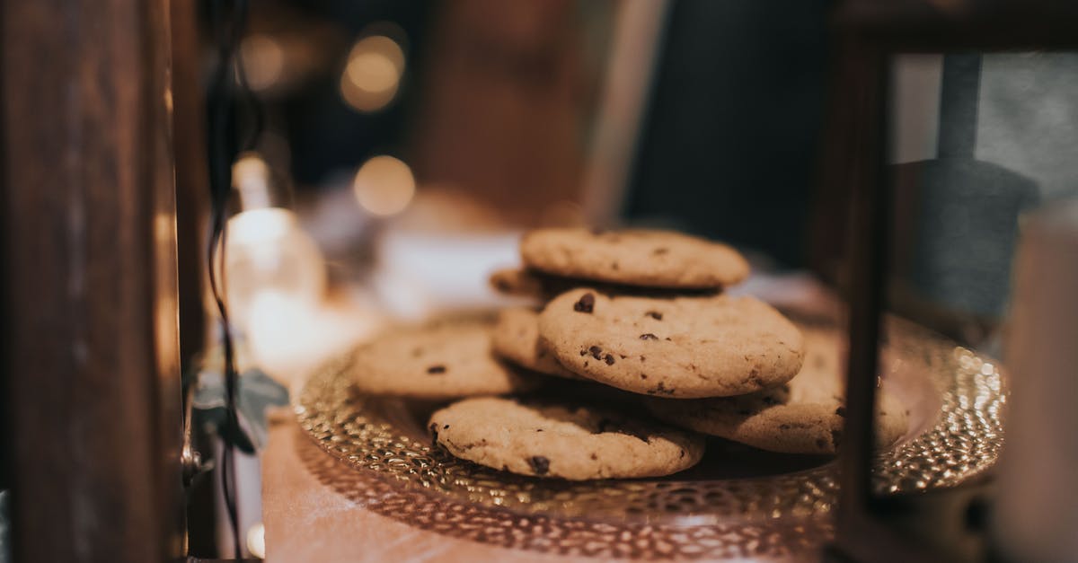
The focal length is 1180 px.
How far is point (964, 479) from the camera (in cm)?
36.5
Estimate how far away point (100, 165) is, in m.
0.31
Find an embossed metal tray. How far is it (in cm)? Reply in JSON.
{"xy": [689, 497], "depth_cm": 37.8}
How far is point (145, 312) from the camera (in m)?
0.32
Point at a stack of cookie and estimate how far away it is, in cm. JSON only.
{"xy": [623, 349], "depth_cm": 39.2}
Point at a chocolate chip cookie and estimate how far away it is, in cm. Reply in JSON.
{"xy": [561, 440], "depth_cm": 38.9}
